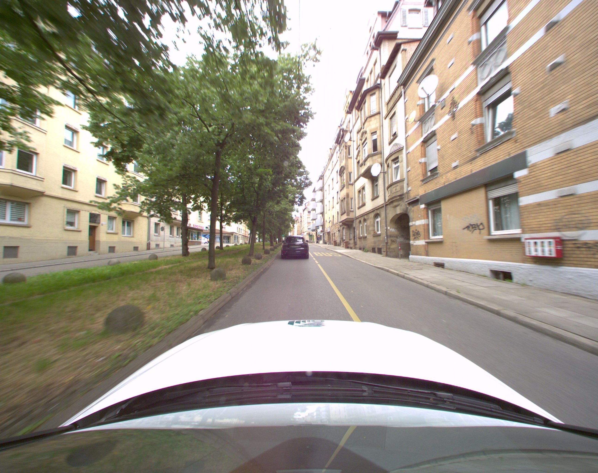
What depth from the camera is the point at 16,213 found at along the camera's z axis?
1494cm

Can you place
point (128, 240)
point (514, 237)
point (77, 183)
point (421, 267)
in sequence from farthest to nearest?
point (128, 240) → point (77, 183) → point (421, 267) → point (514, 237)

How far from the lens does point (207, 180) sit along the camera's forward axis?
9134 millimetres

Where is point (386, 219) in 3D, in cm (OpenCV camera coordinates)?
(625, -118, 1673)

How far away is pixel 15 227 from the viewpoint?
1457cm

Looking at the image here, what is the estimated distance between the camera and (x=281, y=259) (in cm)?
1510

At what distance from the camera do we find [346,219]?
25.8m

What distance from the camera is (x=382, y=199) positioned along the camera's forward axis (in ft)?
57.2

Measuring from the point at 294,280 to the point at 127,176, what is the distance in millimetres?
6799

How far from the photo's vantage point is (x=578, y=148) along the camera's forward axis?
523cm

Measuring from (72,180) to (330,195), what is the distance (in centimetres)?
3439

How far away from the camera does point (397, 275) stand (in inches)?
364

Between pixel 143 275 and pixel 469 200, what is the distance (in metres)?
12.5

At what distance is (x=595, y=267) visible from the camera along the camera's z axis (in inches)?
195

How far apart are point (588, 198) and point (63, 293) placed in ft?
41.5

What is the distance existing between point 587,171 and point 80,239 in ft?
94.7

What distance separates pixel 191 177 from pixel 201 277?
12.6 ft

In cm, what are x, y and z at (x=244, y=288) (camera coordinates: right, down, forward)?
(-180, 160, 683)

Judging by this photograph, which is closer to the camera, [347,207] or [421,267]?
[421,267]

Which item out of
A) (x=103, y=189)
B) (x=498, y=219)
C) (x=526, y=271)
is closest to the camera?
(x=526, y=271)

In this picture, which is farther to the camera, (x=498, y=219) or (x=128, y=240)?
(x=128, y=240)

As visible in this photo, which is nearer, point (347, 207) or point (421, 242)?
point (421, 242)

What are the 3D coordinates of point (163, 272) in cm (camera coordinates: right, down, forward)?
(-533, 140, 852)
